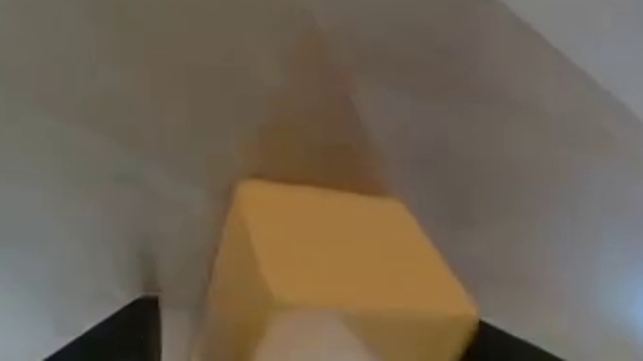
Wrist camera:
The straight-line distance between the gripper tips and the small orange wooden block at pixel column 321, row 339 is 2.9 cm.
